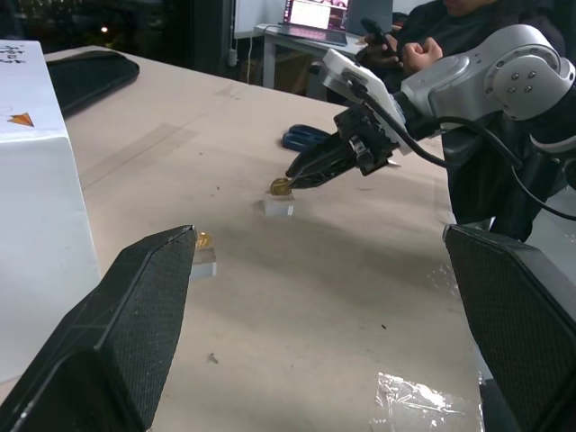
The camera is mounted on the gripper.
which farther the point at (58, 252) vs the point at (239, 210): The point at (239, 210)
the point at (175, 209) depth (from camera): 35.6 cm
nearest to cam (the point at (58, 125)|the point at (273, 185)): The point at (58, 125)
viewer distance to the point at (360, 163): 32.7 cm
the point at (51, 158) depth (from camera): 16.2 cm
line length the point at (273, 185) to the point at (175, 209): 10.1 cm
